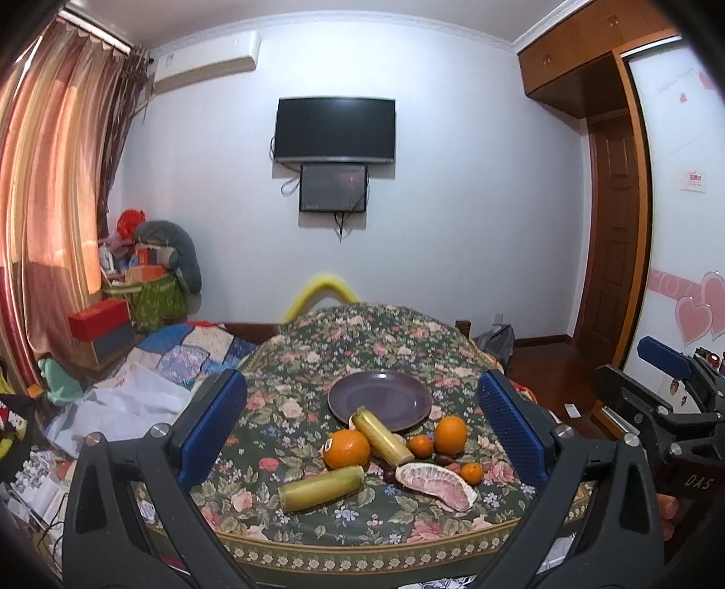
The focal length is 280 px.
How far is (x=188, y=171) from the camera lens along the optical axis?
1.493 metres

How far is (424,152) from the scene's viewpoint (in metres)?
1.594

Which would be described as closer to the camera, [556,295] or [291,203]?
[291,203]

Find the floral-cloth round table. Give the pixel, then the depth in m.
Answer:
(362, 335), 0.819 m

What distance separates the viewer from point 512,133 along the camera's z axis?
157.7 cm

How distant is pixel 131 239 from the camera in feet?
4.579

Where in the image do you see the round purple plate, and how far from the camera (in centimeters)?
(390, 389), 55.0 centimeters

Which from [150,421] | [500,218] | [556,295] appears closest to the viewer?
[150,421]

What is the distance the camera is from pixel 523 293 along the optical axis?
190.6 cm

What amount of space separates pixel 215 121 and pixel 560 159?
2.605 meters

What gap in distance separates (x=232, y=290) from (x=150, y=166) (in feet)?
3.817

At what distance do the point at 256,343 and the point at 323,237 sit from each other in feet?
2.688

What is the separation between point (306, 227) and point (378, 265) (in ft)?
1.674

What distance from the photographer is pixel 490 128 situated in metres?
1.564

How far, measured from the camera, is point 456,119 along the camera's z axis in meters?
1.541

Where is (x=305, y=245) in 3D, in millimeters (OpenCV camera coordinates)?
(-359, -289, 1699)

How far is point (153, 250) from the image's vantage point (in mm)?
1391

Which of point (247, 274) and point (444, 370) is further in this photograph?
point (247, 274)

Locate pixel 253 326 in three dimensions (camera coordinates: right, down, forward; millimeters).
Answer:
(-482, 152, 1148)
